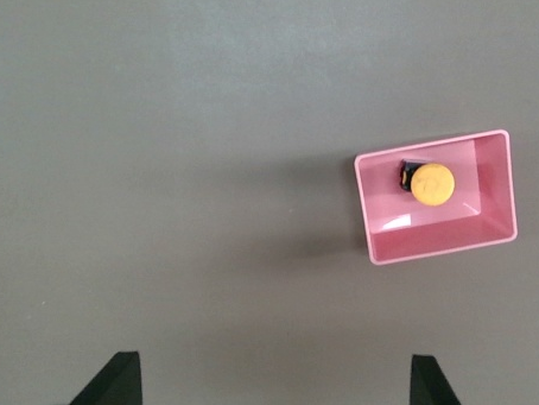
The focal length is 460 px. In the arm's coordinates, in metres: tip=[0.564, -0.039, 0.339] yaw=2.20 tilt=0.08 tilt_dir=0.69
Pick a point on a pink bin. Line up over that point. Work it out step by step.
Pink bin: pixel (437, 248)
Going straight down, the gripper lands at: (295, 194)
Offset right in the picture: about 0.139 m
Offset up in the picture: about -0.045 m
Picture right, in the arm's axes = (cos(yaw), sin(yaw)) = (cos(2.20), sin(2.20)) = (-0.589, 0.808)
Picture up, in the arm's axes = (-sin(yaw), cos(yaw)) = (-0.808, -0.589)
Move = offset right * picture right + offset up * picture up = 0.139 * (-0.589, 0.808) + (-0.045) * (-0.808, -0.589) = (-0.046, 0.139) m
Goal = tip + move = (0.564, -0.039) + (-0.046, 0.139) = (0.518, 0.100) m
Length of the move = sqrt((-0.046)^2 + 0.139^2) = 0.146 m
Lined up before the move (within 0.02 m)? 0.146 >= 0.02, so no
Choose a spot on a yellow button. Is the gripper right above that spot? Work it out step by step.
Yellow button: pixel (435, 185)
Going straight down, the gripper lands at: (295, 194)
Offset right in the picture: about 0.127 m
Offset up in the picture: about 0.021 m
Picture right, in the arm's axes = (cos(yaw), sin(yaw)) = (cos(2.20), sin(2.20)) = (-0.589, 0.808)
Picture up, in the arm's axes = (-sin(yaw), cos(yaw)) = (-0.808, -0.589)
Move = offset right * picture right + offset up * picture up = 0.127 * (-0.589, 0.808) + 0.021 * (-0.808, -0.589) = (-0.092, 0.090) m
Goal = tip + move = (0.564, -0.039) + (-0.092, 0.090) = (0.472, 0.051) m
Length of the move = sqrt((-0.092)^2 + 0.090^2) = 0.129 m
Lined up (within 0.02 m)? 0.129 >= 0.02, so no
